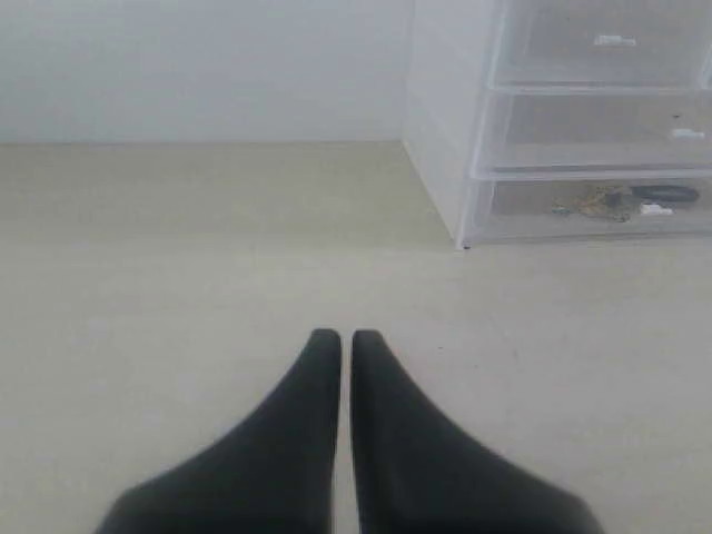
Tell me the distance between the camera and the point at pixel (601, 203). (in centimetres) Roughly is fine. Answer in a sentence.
The z-distance from the camera to the point at pixel (601, 203) is 49 cm.
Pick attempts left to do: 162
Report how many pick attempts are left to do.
162 pick attempts
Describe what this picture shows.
Two dark gripper fingers point out over a plain pale surface, with a white unit of translucent drawers at the upper right and a white wall behind.
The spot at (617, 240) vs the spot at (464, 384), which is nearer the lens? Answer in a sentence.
Of the spot at (617, 240) and the spot at (464, 384), the one in front from the camera's view is the spot at (464, 384).
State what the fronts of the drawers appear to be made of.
Translucent plastic
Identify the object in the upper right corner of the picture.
It is a white storage unit with translucent drawers.
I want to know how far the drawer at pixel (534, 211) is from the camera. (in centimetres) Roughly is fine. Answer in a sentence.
The z-distance from the camera to the drawer at pixel (534, 211) is 49 cm.
